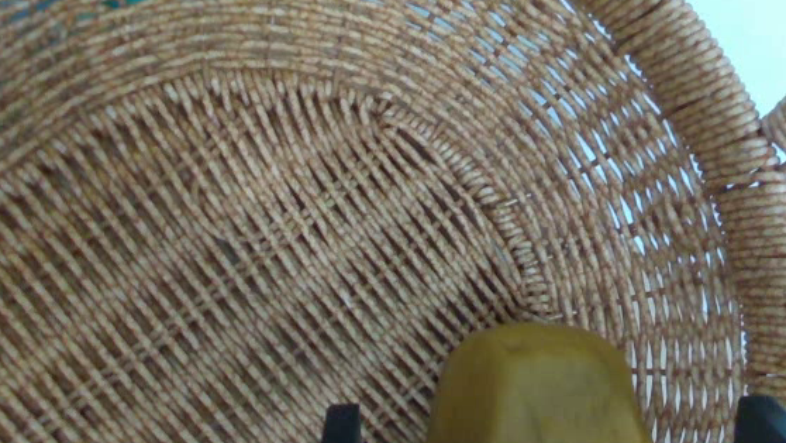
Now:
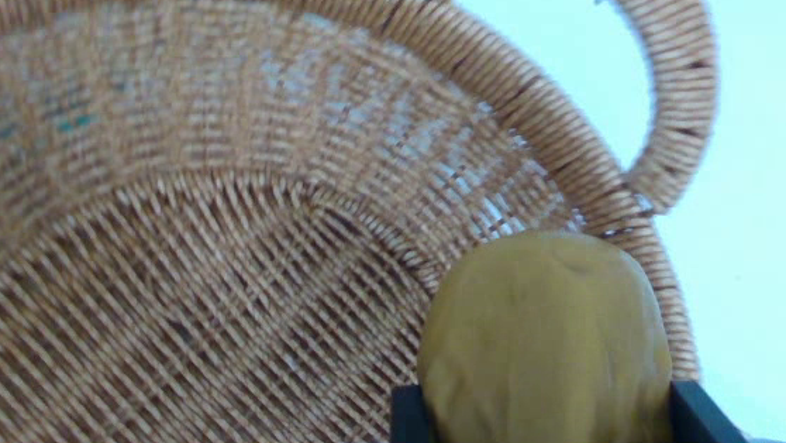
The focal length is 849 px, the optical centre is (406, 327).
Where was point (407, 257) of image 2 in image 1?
[483, 193]
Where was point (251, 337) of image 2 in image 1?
[305, 266]
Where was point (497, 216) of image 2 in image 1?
[591, 156]
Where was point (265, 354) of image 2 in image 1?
[319, 287]
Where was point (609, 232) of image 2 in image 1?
[731, 185]
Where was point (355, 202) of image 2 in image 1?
[431, 125]
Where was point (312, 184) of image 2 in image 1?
[384, 99]
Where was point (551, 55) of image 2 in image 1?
out of view
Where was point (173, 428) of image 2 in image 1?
[212, 359]
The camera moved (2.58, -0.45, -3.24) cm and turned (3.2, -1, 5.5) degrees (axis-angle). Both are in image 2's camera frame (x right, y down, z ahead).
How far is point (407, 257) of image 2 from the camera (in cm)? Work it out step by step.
In image 1: (483, 193)
Lens distortion: small
Without the rotation = (483, 193) rotated by (-3.2, 1, -5.5) degrees = (486, 234)
Parallax in x = 486 - 407 = 79 px
Pixels from centre = 486 - 406 = 80 px
Depth = (focal length * move right - pixels from centre * move ahead) / parallax = (849 * 2.58 - 80 * (-3.24)) / 79 = (2190.42 - (-259.2)) / 79 = 2449.62 / 79 = 31.0 cm
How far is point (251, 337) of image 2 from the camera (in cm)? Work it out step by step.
In image 1: (305, 266)
Lens distortion: small
Without the rotation = (305, 266) rotated by (-3.2, 1, -5.5) degrees = (317, 323)
Parallax in x = 317 - 251 = 66 px
Pixels from centre = 317 - 406 = -89 px
Depth = (focal length * move right - pixels from centre * move ahead) / parallax = (849 * 2.58 - (-89) * (-3.24)) / 66 = (2190.42 - 288.36) / 66 = 1902.06 / 66 = 28.8 cm
